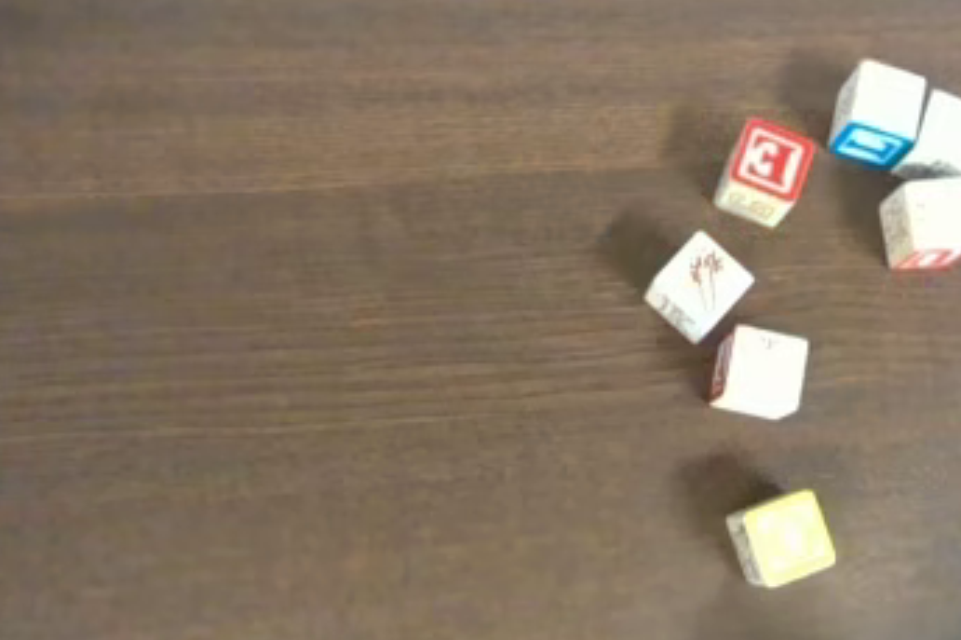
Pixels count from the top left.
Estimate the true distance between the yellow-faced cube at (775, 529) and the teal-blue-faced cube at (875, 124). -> Around 0.180 m.
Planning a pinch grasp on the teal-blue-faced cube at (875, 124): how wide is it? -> Maybe 0.035 m.
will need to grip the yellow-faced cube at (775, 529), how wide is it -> 0.036 m, roughly.
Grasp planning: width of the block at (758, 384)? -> Maybe 0.036 m.
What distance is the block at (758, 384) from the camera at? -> The depth is 0.364 m.
